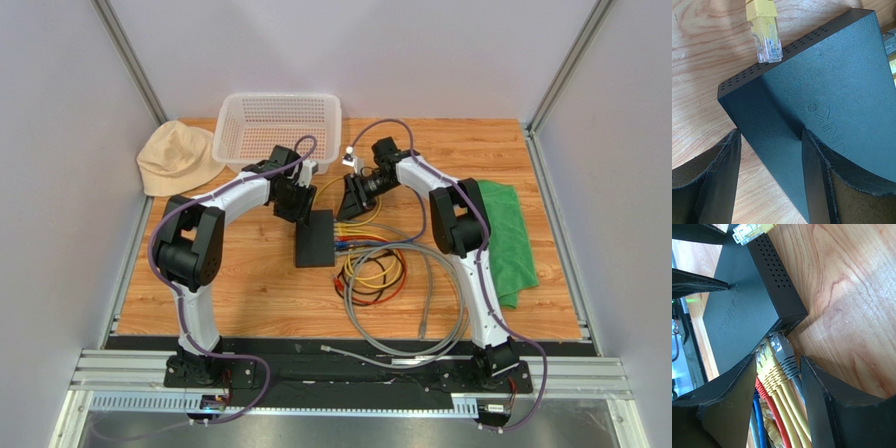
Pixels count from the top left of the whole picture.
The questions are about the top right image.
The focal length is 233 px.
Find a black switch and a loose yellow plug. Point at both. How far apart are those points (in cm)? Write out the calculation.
Black switch: at (830, 98), depth ≈ 14.3 cm
Loose yellow plug: at (763, 29), depth ≈ 11.2 cm
Offset in the image plane ≈ 5.2 cm
Depth offset = 14.3 - 11.2 = 3.1 cm
Distance = √(offset in the image plane² + depth offset²) = √(5.2² + 3.1²) = 6.1 cm
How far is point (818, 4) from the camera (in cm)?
14.2
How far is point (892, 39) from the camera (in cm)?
14.2
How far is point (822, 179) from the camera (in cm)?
8.4
